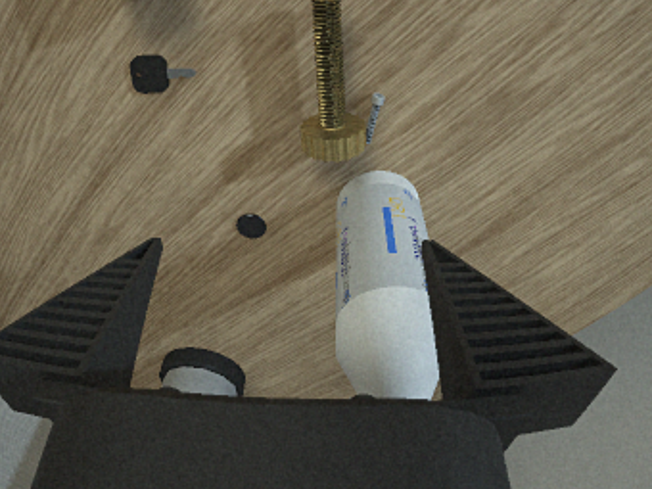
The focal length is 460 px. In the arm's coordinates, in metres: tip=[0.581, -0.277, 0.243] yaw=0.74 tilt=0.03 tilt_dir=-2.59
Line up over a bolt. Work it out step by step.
Bolt: at (330, 125)
Going straight down, the gripper lands at: (313, 70)
Error right in the image ≈ 0.011 m
Error up in the image ≈ -0.025 m
Image right, in the arm's axes = (cos(yaw), sin(yaw)) = (cos(0.74), sin(0.74)) = (0.738, 0.674)
Image up, in the arm's axes = (-sin(yaw), cos(yaw)) = (-0.674, 0.738)
Move = error right · image right + error up · image up = 0.011 · (0.738, 0.674) + (-0.025) · (-0.674, 0.738) = (0.025, -0.011) m
New position = tip + move = (0.581, -0.277) + (0.025, -0.011) = (0.606, -0.288) m
Length of the move = √(0.025² + (-0.011)²) = 0.027 m
Lined up before moving (within 0.02 m)? 0.027 ≥ 0.02, so no
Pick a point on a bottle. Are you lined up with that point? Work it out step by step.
Bottle: at (382, 290)
Going straight down, the gripper lands at: (313, 70)
Error right in the image ≈ 0.037 m
Error up in the image ≈ -0.071 m
Image right, in the arm's axes = (cos(yaw), sin(yaw)) = (cos(0.74), sin(0.74)) = (0.738, 0.674)
Image up, in the arm's axes = (-sin(yaw), cos(yaw)) = (-0.674, 0.738)
Move = error right · image right + error up · image up = 0.037 · (0.738, 0.674) + (-0.071) · (-0.674, 0.738) = (0.075, -0.027) m
New position = tip + move = (0.581, -0.277) + (0.075, -0.027) = (0.656, -0.304) m
Length of the move = √(0.075² + (-0.027)²) = 0.080 m
Lined up (within 0.02 m)? 0.080 ≥ 0.02, so no
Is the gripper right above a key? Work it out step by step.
Key: at (154, 73)
Going straight down, the gripper lands at: (313, 70)
Error right in the image ≈ -0.098 m
Error up in the image ≈ 0.000 m
Image right, in the arm's axes = (cos(yaw), sin(yaw)) = (cos(0.74), sin(0.74)) = (0.738, 0.674)
Image up, in the arm's axes = (-sin(yaw), cos(yaw)) = (-0.674, 0.738)
Move = error right · image right + error up · image up = -0.098 · (0.738, 0.674) + 0.000 · (-0.674, 0.738) = (-0.072, -0.066) m
New position = tip + move = (0.581, -0.277) + (-0.072, -0.066) = (0.509, -0.343) m
Length of the move = √((-0.072)² + (-0.066)²) = 0.098 m
Lined up (within 0.02 m)? 0.098 ≥ 0.02, so no
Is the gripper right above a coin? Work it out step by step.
Coin: at (252, 225)
Going straight down, the gripper lands at: (313, 70)
Error right in the image ≈ -0.046 m
Error up in the image ≈ -0.117 m
Image right, in the arm's axes = (cos(yaw), sin(yaw)) = (cos(0.74), sin(0.74)) = (0.738, 0.674)
Image up, in the arm's axes = (-sin(yaw), cos(yaw)) = (-0.674, 0.738)
Move = error right · image right + error up · image up = -0.046 · (0.738, 0.674) + (-0.117) · (-0.674, 0.738) = (0.045, -0.117) m
New position = tip + move = (0.581, -0.277) + (0.045, -0.117) = (0.626, -0.394) m
Length of the move = √(0.045² + (-0.117)²) = 0.125 m
Lined up (within 0.02 m)? 0.125 ≥ 0.02, so no
